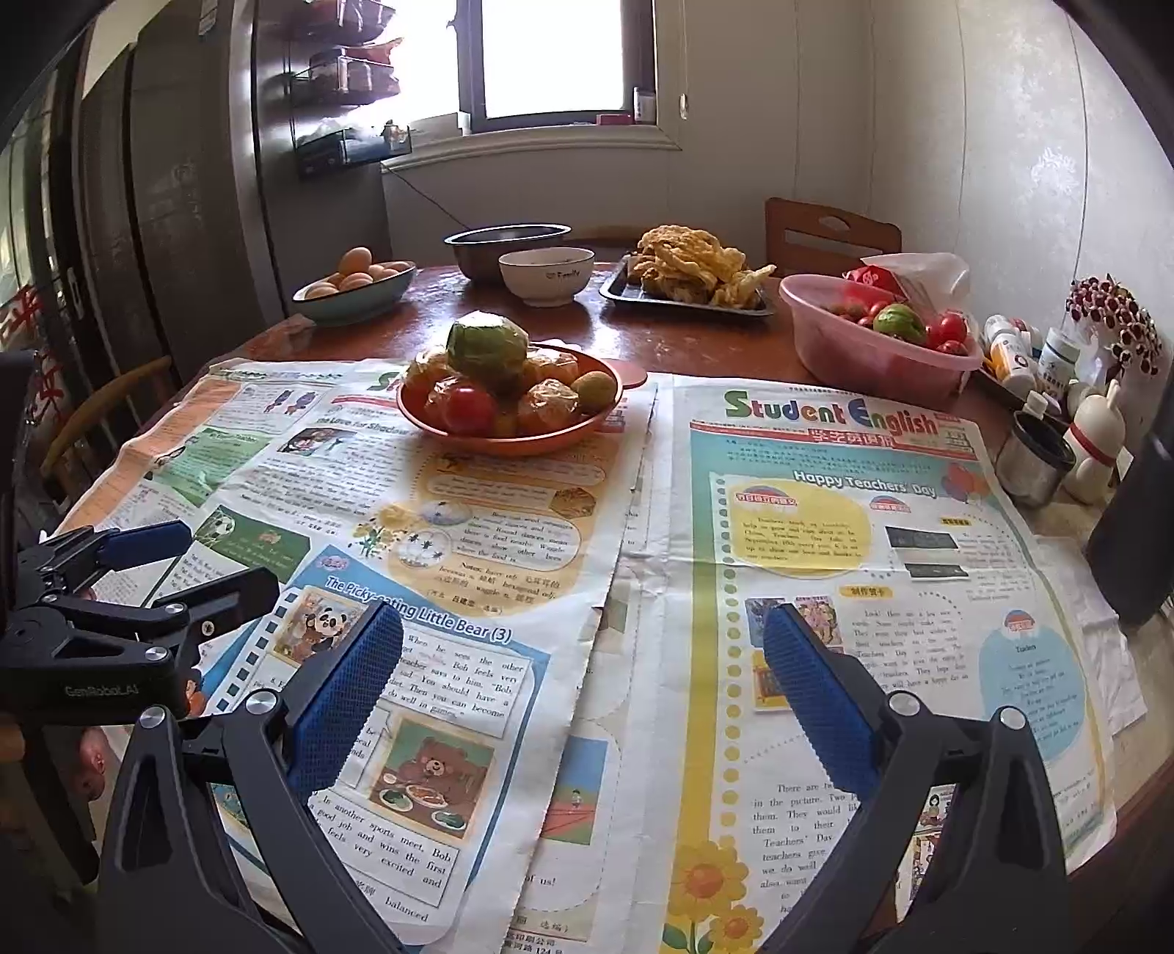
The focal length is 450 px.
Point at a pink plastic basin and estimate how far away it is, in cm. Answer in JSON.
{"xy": [850, 356], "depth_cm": 29.7}
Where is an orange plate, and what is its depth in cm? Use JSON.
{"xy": [629, 376], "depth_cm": 29.5}
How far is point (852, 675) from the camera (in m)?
0.073
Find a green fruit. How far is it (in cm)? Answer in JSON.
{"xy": [899, 319], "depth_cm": 27.2}
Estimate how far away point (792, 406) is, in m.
0.298
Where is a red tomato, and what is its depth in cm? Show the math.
Location: (467, 405)
Edge pixels: (439, 407), (497, 407)
Apparent span = 497 - 439 = 58 px
Actual span ≈ 3.3 cm
Distance = focal length * actual span / apparent span = 450 * 3.3 / 58 = 25.6 cm
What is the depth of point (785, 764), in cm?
12.7
